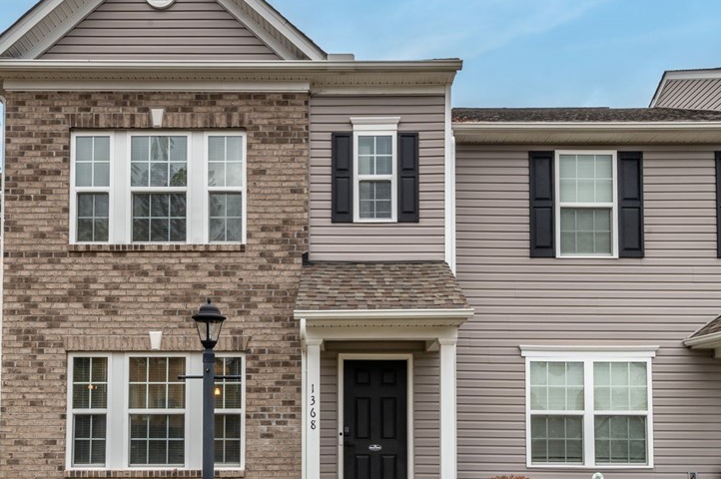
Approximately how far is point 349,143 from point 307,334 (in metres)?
2.94

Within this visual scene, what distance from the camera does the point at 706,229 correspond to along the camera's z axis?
14.7m

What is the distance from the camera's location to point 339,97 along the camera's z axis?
13.9m

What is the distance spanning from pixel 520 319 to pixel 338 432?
3.16 metres

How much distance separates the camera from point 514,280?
14.5 metres

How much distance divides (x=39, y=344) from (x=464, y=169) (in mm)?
6586

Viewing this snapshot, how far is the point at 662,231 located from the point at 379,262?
4.26m

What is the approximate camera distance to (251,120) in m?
13.6

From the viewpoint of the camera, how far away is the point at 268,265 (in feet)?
44.3

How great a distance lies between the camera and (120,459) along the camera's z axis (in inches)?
522

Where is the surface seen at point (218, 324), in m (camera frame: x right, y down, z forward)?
(-1.47, 0.88, 10.06)

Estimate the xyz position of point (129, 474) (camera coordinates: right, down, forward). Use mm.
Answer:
(-3119, 3173, 13162)

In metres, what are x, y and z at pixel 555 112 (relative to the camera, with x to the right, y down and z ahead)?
(3.14, -2.06, 15.97)

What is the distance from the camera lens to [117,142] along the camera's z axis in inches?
534

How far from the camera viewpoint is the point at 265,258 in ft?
44.3

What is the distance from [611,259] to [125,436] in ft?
24.2

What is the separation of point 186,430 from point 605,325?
6192mm

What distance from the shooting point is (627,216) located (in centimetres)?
1463
